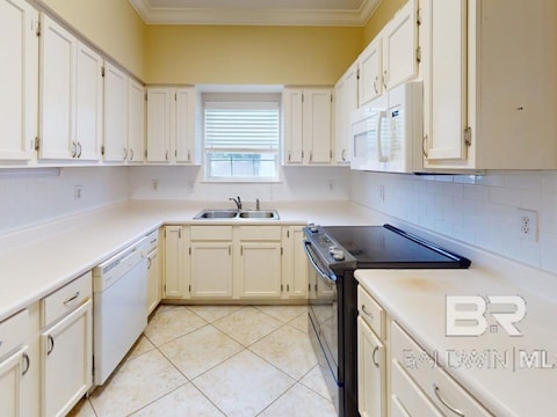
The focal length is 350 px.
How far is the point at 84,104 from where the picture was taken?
7.44 ft

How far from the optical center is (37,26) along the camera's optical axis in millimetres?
1737

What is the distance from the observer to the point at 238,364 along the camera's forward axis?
2.41 m

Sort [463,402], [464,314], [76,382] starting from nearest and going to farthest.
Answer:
1. [463,402]
2. [464,314]
3. [76,382]

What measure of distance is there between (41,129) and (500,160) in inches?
82.2

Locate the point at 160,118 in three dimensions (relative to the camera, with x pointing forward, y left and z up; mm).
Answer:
(3558, 1213, 923)

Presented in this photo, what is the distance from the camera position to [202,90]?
3.88 m

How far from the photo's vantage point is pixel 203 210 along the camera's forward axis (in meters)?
3.82

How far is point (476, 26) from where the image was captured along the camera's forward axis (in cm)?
130

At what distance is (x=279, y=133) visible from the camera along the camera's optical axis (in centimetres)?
406

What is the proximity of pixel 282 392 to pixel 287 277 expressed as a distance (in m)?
1.30

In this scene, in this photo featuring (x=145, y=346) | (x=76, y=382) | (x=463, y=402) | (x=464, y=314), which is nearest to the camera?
(x=463, y=402)

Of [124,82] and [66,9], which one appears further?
[124,82]

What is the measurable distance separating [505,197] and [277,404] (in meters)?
1.59

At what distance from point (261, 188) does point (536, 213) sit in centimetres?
283

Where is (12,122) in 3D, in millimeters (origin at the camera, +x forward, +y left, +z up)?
(1553, 1222, 397)

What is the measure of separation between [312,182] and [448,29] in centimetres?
257

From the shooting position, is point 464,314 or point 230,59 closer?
point 464,314

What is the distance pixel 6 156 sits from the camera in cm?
151

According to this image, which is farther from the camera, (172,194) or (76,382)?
(172,194)

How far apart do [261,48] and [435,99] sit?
8.22 feet

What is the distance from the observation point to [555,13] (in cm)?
129

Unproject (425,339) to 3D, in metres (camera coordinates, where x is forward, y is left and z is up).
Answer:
(1.06, -0.43, -0.39)
